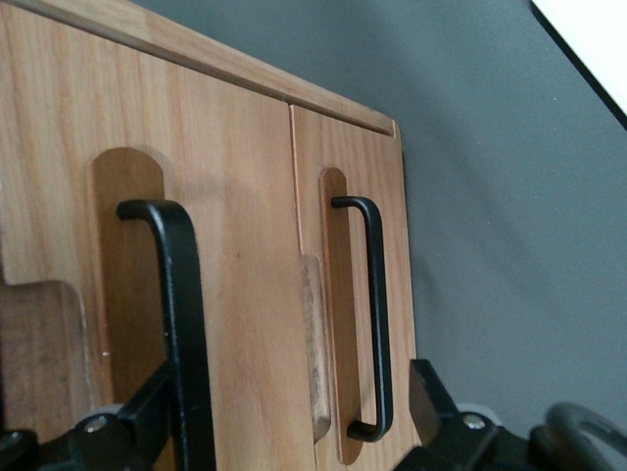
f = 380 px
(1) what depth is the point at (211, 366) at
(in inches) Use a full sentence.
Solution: The distance between the lens and the point at (211, 366) is 7.0 in.
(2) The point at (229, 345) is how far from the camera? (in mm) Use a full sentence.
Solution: The camera sees the point at (229, 345) at a depth of 187 mm.
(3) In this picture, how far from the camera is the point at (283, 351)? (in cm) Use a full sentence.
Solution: The point at (283, 351) lies at roughly 21.8 cm from the camera.
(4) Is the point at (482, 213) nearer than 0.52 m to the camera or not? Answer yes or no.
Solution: yes
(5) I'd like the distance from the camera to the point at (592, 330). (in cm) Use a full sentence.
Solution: The point at (592, 330) lies at roughly 28.2 cm from the camera.
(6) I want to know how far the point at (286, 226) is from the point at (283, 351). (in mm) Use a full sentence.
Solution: Measured in 3D, the distance from the point at (286, 226) to the point at (283, 351) is 73 mm.
